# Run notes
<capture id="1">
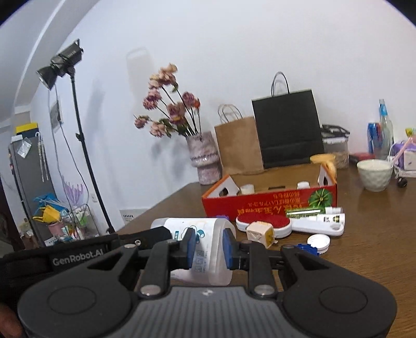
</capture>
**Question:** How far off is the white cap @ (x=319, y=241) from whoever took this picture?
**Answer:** 28.4 cm

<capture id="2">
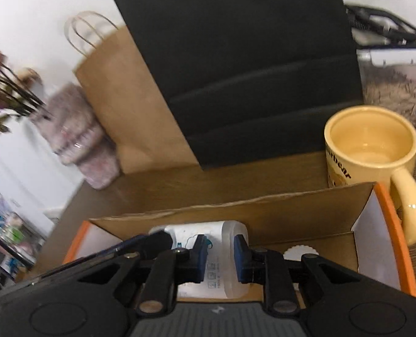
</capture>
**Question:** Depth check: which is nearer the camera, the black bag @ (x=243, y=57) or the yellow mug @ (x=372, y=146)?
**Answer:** the yellow mug

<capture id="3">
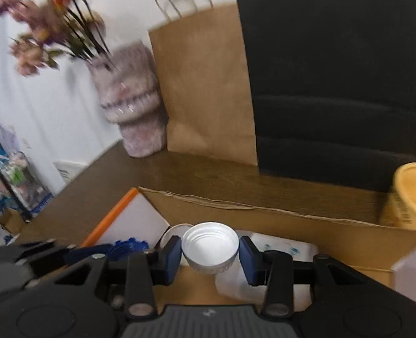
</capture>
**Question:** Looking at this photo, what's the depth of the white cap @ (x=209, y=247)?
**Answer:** 13.0 cm

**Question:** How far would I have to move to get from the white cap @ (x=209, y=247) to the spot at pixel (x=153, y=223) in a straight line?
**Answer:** 17.0 cm

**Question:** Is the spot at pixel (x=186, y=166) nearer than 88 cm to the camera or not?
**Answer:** yes

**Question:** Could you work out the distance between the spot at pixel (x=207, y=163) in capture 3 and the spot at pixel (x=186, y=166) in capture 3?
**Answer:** 4.0 cm

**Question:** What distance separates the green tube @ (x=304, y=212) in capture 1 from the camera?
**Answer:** 37.5 cm

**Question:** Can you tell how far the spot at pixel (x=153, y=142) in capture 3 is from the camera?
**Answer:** 49.6 cm

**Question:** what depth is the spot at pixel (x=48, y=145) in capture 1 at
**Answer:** 189.0 cm

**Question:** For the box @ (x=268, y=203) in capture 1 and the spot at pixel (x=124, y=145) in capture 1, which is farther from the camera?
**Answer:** the spot at pixel (x=124, y=145) in capture 1

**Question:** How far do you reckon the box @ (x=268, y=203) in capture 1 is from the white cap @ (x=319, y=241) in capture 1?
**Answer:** 16.4 cm

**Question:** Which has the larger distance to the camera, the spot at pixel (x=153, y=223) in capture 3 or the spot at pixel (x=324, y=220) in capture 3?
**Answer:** the spot at pixel (x=153, y=223) in capture 3

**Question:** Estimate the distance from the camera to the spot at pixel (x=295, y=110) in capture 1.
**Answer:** 64.7 cm

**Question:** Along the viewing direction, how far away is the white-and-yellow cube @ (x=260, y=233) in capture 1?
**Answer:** 33.1 cm

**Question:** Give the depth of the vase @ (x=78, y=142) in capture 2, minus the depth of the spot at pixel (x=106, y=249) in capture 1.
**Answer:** 31.8 cm

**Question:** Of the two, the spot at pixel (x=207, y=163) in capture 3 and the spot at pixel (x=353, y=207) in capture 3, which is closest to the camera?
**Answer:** the spot at pixel (x=353, y=207) in capture 3

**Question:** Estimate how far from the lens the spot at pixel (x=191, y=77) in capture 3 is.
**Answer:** 38.2 cm

